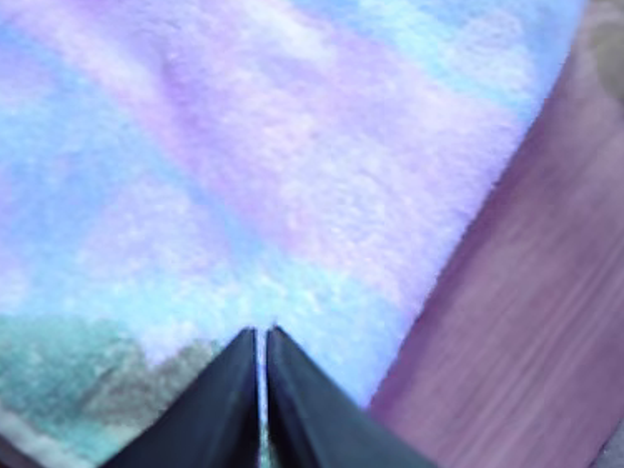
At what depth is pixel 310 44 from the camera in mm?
231

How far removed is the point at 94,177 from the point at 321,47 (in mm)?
85

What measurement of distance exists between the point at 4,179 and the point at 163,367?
63 millimetres

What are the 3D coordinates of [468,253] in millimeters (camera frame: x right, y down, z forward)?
(45, 6, 225)

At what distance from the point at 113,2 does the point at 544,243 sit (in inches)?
5.80

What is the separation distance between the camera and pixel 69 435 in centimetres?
16.3

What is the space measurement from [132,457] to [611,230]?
19.4cm

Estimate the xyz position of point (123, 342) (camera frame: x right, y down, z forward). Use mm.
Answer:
(-44, 25, 173)

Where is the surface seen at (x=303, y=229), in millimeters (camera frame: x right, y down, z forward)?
(-2, -1, 200)

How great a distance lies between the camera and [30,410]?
0.535ft

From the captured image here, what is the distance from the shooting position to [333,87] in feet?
0.74

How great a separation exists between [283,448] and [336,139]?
123 mm

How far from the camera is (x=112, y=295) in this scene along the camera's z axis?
0.18 metres

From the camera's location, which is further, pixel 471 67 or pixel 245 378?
pixel 471 67

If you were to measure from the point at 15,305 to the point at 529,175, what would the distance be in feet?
0.52

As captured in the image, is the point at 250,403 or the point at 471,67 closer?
the point at 250,403

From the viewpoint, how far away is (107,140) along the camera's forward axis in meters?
0.19

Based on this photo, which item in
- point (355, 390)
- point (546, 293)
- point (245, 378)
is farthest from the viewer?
point (546, 293)

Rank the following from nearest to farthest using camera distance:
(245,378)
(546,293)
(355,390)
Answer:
(245,378) < (355,390) < (546,293)

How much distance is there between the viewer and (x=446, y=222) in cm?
21.7

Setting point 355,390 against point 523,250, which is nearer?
point 355,390

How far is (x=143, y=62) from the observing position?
20.8 cm

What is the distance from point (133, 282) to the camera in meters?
0.18
